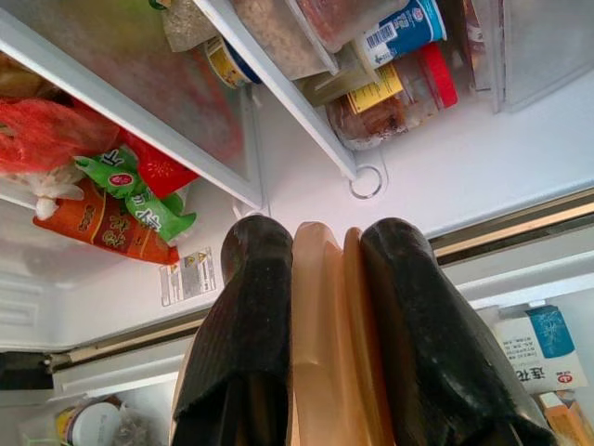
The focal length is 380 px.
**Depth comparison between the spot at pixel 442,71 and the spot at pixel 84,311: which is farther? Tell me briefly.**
Farther: the spot at pixel 84,311

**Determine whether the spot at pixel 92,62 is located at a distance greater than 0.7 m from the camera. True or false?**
false

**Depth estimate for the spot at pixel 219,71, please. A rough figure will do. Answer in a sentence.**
I'd estimate 0.60 m.

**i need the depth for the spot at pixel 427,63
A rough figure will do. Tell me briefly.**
Close to 0.42 m.

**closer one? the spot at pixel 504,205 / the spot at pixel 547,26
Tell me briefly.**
Closer: the spot at pixel 547,26

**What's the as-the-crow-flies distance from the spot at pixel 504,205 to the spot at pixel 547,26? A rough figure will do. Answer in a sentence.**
It comes to 0.19 m.

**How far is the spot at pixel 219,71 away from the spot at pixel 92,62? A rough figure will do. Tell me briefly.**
~0.26 m

